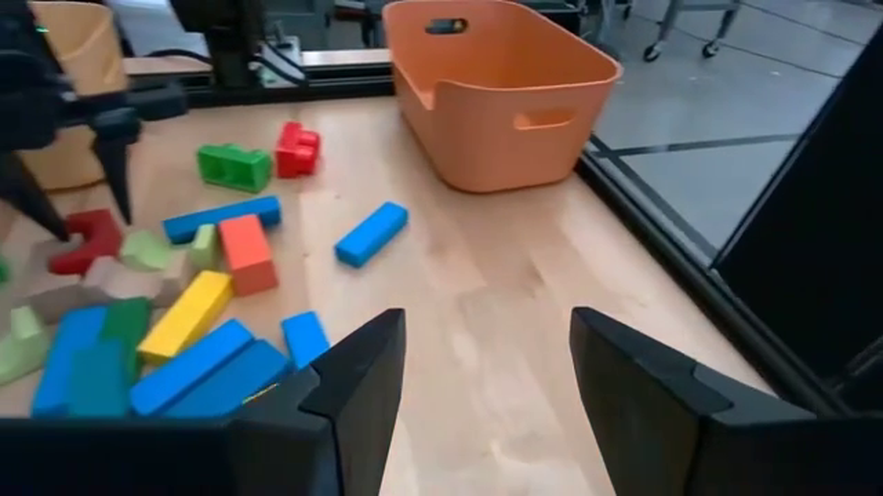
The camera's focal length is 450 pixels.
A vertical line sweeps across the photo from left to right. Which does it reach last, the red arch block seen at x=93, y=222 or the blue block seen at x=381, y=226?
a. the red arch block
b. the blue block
b
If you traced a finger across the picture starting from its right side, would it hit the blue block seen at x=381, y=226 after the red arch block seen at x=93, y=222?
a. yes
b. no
b
